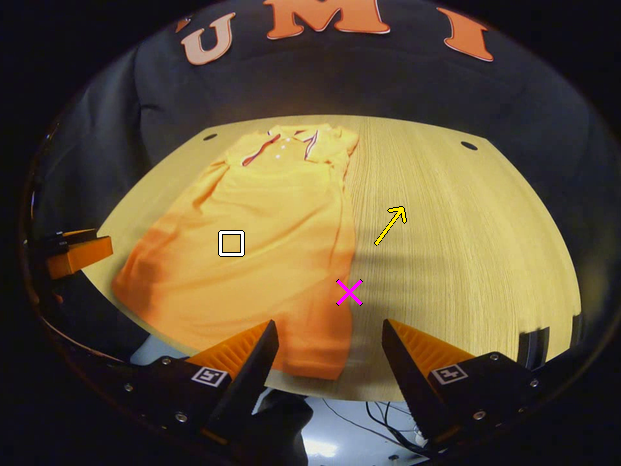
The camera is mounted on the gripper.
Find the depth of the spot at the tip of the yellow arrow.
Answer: 10.3 inches
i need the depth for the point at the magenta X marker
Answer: 7.6 inches
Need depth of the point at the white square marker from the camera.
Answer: 9.6 inches
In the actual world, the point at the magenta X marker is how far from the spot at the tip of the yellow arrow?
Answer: 6.0 inches
